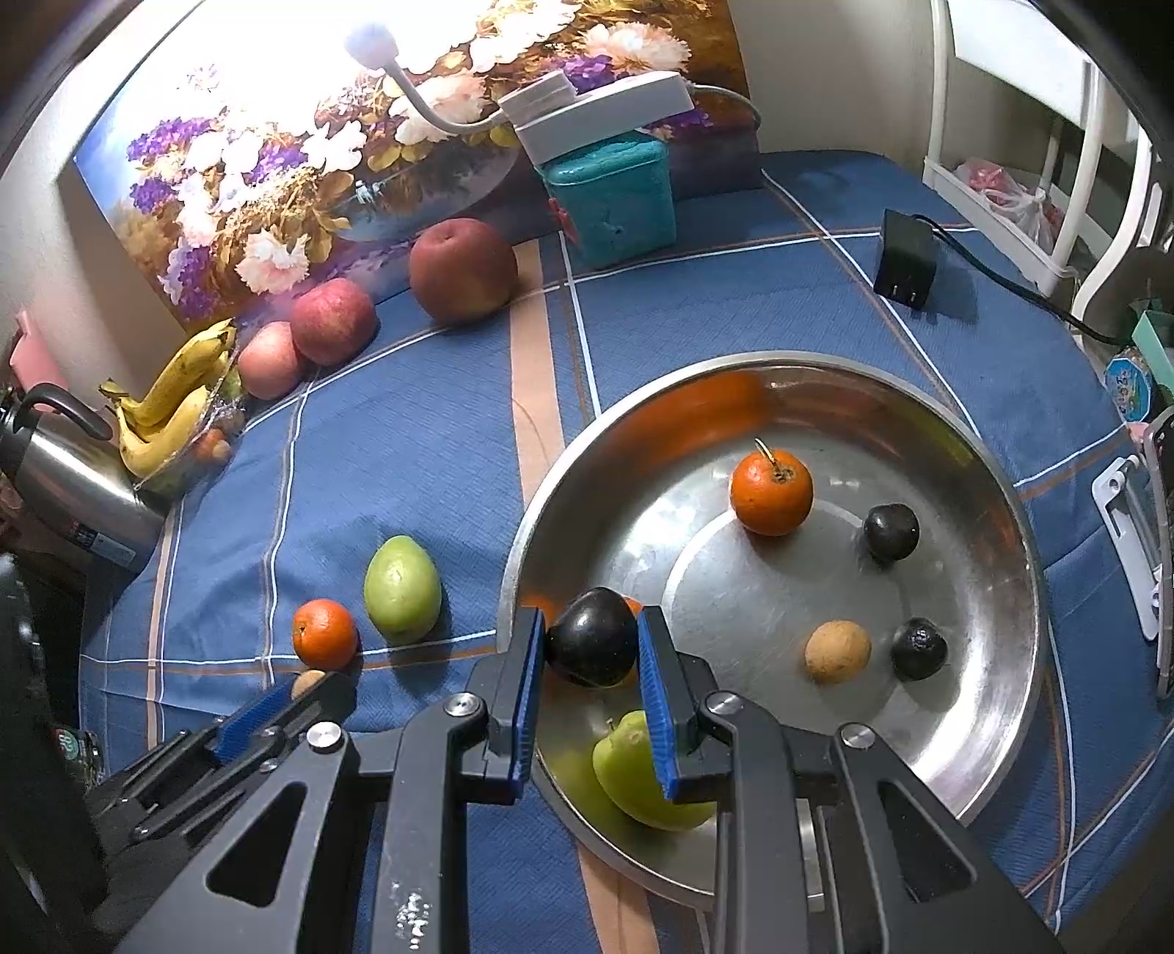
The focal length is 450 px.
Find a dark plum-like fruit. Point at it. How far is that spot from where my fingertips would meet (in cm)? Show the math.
Where the fingertips would meet: at (588, 628), depth ≈ 12.9 cm
Dark plum-like fruit: at (591, 646), depth ≈ 11.0 cm
Ahead = object depth - fingertip depth = 11.0 - 12.9 = -1.9 cm
Right of the fingertips ≈ 0.1 cm
Down from the fingertips ≈ 0.0 cm
Distance = √(ahead² + right² + down²) = √((-1.9)² + 0.1² + 0.0²) = 1.9 cm
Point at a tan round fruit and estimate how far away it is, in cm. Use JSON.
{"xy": [837, 652], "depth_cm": 14.1}
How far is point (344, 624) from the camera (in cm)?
20.5
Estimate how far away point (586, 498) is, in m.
0.20
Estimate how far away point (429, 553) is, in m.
0.23
